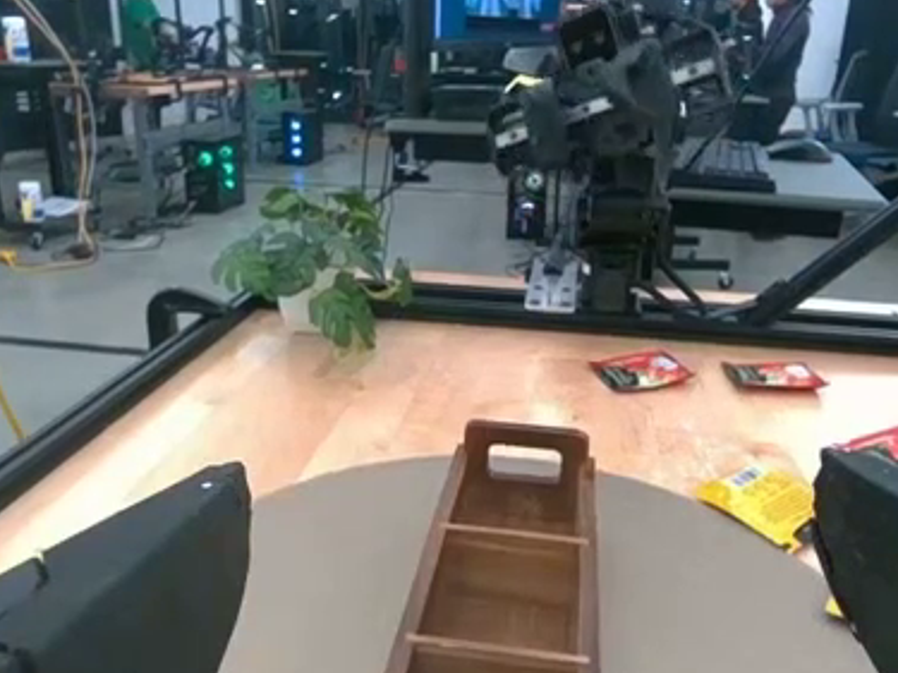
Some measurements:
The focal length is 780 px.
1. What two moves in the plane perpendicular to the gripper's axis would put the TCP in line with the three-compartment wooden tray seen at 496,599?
10 millimeters to the right and 190 millimeters down
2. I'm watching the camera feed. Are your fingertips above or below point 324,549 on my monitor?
above
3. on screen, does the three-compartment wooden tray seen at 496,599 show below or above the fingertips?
below
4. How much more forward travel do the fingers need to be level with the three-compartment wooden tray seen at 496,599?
214 millimeters
